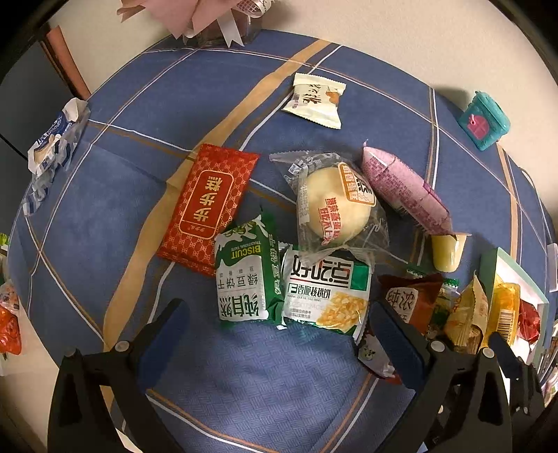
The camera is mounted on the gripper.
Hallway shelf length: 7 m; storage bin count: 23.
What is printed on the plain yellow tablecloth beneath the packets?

The tablecloth is dark blue with stripes.

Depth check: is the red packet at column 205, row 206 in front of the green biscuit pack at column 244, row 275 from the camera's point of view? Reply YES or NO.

NO.

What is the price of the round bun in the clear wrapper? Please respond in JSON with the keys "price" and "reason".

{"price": null, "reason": "The price cannot be determined from the photo."}

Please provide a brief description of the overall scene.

A number of packaged items, many of which appear to be snacks, are spread across a table covered with a dark blue cloth patterned with tan and white stripes. Dark gripper parts are visible along the lower edge of the image, and further items sit near the table's edges.

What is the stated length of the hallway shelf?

7 m

